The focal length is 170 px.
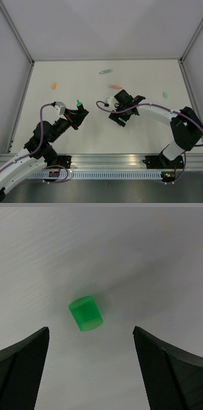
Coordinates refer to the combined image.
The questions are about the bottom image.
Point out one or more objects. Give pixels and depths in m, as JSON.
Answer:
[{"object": "bright green cap", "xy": [85, 313], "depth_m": 0.165}, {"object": "counter", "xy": [161, 257], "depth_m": 0.157}]

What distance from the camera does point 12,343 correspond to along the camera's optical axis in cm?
18.8

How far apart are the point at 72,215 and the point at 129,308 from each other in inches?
4.10

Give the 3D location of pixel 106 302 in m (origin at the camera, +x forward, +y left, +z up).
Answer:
(0.174, -0.005, 0.006)

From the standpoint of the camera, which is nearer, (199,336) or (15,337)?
(15,337)

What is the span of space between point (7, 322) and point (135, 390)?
20.1 cm

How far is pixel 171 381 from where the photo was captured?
83 millimetres

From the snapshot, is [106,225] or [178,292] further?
[178,292]

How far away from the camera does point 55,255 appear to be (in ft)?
0.48

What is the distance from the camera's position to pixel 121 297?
17.3cm

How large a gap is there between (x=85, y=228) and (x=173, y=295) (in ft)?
0.36

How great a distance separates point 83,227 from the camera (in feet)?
0.46

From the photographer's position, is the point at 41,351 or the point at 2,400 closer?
the point at 2,400

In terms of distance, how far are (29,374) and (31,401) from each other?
0.02 m

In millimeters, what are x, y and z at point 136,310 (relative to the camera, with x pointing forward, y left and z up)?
(181, -37, -2)

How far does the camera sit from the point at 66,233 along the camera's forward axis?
0.459 feet

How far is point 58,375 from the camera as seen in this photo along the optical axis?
0.720ft

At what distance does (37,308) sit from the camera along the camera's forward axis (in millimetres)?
170
